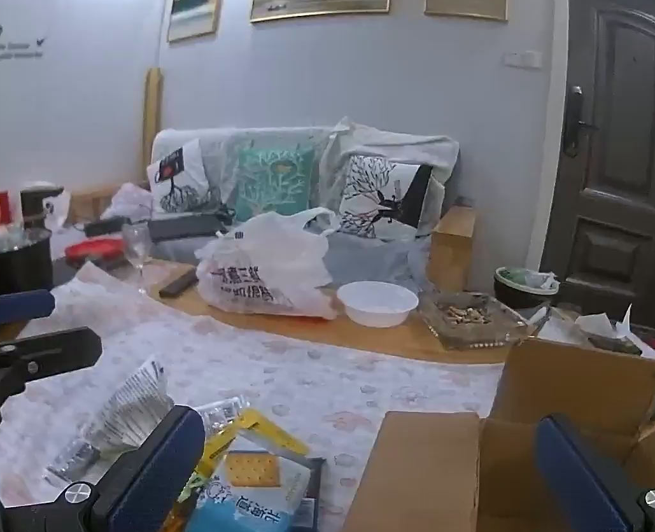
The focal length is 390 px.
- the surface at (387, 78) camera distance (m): 1.7
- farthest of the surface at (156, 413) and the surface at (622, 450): surface at (156, 413)
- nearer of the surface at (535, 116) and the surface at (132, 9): surface at (535, 116)
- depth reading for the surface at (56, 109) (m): 1.6
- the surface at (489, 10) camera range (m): 1.5
